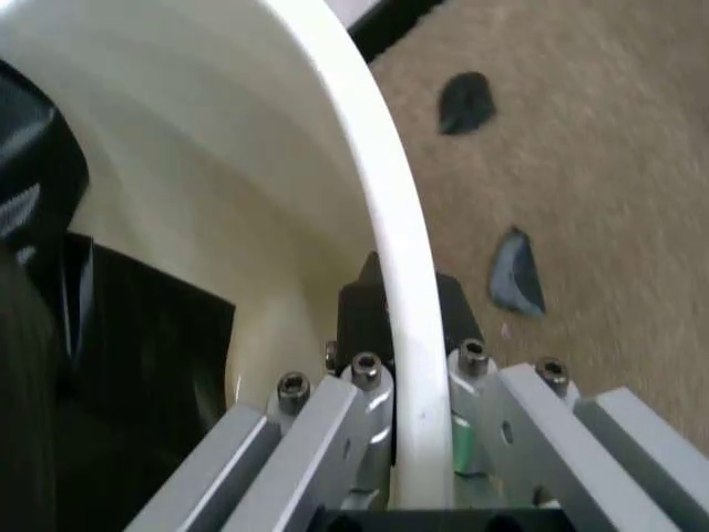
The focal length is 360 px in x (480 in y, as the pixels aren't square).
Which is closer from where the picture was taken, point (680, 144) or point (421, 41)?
point (680, 144)

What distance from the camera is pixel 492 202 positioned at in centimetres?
35.7

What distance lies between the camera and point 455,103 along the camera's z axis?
39.3 centimetres

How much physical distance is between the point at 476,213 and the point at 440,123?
0.09 metres

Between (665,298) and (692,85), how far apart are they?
0.480ft

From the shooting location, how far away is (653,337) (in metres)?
0.28

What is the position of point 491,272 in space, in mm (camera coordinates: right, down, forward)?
(136, 2, 345)

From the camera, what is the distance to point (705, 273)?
279 mm

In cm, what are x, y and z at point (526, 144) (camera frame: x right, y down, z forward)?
(17.5, -9.3, 35.4)

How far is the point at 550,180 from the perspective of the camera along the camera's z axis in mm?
339

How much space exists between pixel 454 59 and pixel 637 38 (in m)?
0.17

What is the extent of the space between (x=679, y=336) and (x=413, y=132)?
0.900 feet

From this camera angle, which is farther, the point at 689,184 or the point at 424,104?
the point at 424,104

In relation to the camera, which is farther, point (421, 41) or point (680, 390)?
point (421, 41)

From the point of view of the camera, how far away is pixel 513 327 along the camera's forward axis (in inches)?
12.96

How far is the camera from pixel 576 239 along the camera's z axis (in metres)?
0.32

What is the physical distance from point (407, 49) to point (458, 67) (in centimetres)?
6.7

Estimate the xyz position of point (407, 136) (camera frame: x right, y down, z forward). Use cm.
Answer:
(6.5, -11.3, 40.9)

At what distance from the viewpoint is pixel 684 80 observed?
1.029ft

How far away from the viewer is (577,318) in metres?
0.31

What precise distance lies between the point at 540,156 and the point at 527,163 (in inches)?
0.46
